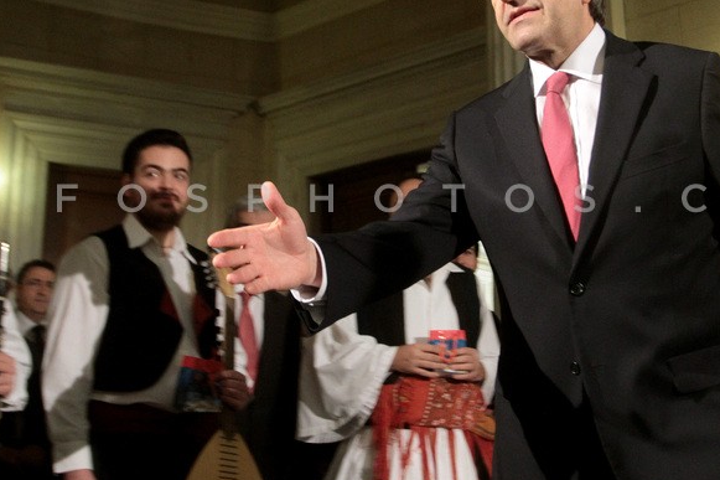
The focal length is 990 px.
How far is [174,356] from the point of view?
308 cm

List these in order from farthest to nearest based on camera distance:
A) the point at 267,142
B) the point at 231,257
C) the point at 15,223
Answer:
the point at 267,142 > the point at 15,223 > the point at 231,257

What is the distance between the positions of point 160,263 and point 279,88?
4.87m

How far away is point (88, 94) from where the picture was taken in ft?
23.2

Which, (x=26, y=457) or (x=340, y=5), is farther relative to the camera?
(x=340, y=5)

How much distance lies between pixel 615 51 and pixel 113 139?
6065 mm

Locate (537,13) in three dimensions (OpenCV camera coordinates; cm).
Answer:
(28, -36, 155)

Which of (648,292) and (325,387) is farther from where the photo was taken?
(325,387)

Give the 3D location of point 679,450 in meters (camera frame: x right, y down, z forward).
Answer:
(0.42, 0.28, 1.29)

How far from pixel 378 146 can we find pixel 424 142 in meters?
0.42

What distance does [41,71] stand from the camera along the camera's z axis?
6849 millimetres

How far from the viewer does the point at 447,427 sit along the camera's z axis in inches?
124

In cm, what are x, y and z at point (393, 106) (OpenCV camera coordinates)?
(23, -94, 689)

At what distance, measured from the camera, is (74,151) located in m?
7.01

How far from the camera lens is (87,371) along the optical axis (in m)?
2.92

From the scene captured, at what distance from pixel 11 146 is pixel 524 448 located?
6011 millimetres

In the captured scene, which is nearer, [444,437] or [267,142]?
[444,437]

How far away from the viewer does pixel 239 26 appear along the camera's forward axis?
7.80 meters

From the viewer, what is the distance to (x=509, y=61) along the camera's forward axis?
506 cm

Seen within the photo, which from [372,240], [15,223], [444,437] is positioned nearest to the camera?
[372,240]

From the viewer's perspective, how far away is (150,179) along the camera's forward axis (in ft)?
10.4

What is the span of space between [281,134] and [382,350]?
4.66m

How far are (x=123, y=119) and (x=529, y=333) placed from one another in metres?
6.20
